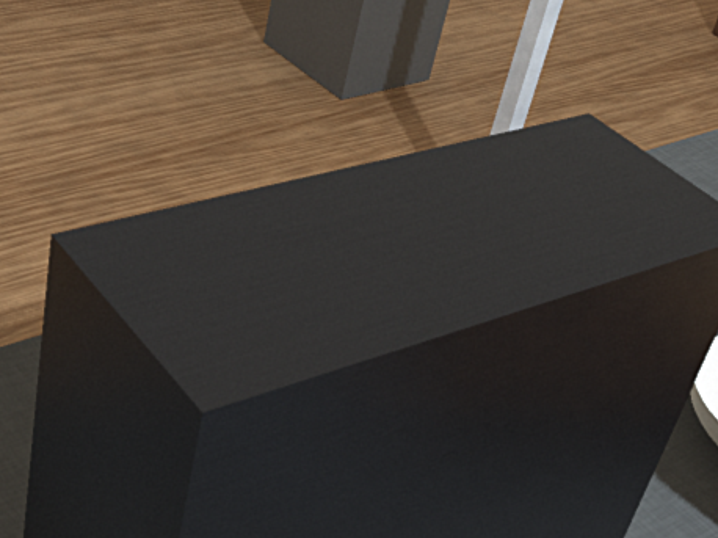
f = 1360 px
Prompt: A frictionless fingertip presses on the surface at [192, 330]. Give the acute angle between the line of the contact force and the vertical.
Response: 0 deg

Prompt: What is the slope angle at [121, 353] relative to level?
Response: 90 deg

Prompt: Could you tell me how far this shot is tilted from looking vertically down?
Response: 56 deg

